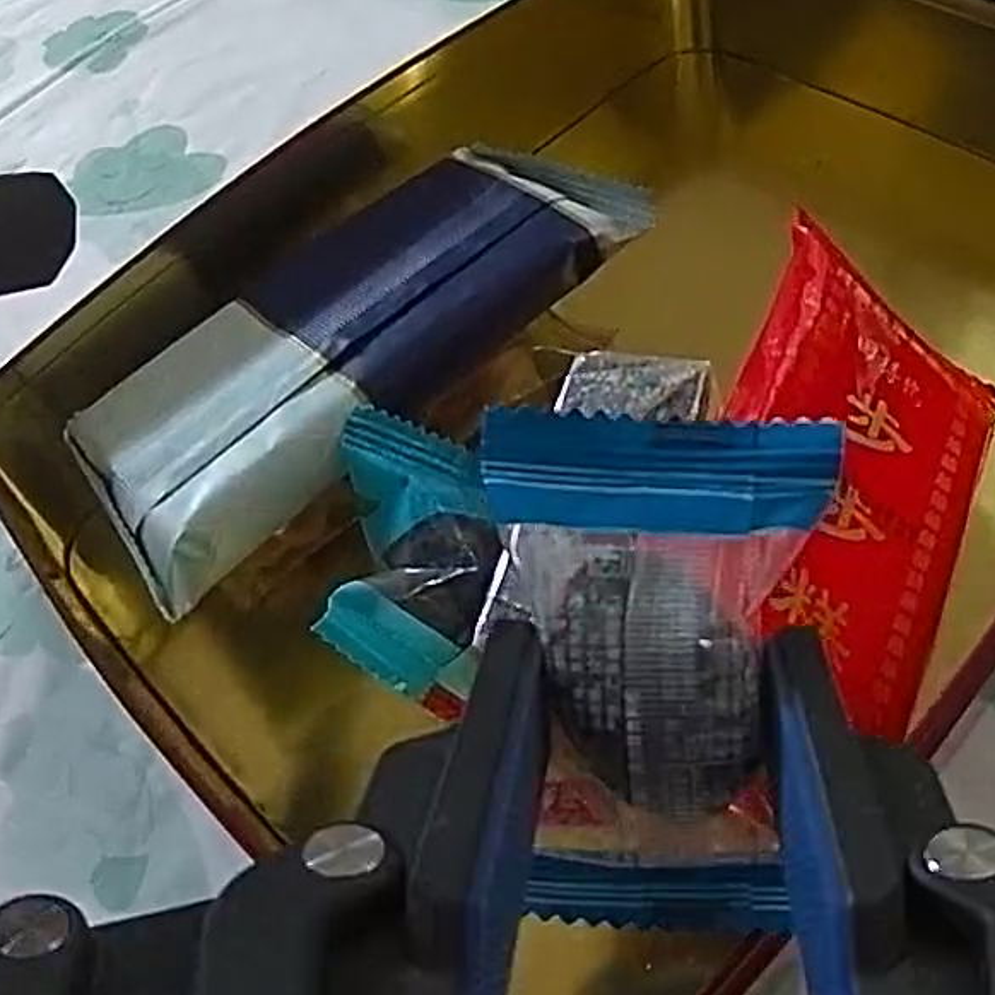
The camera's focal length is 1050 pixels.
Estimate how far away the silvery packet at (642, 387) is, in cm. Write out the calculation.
Real size ≈ 2.6 cm
Opposite edges: (562, 380), (707, 394)
Size in the image = sqrt((707 - 562)^2 + (394 - 380)^2) = 146 px
Distance = focal length * real size / size in the image = 1050 * 2.6 / 146 = 18.7 cm
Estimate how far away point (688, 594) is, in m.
0.115
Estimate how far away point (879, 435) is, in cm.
18.4
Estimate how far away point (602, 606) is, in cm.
11.4
